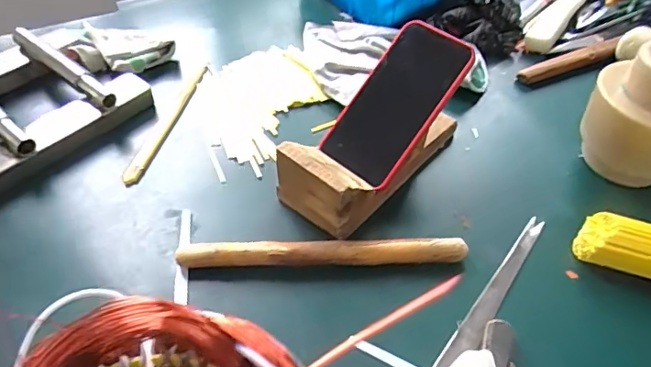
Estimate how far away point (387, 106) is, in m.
0.498
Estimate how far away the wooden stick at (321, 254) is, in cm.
45.4
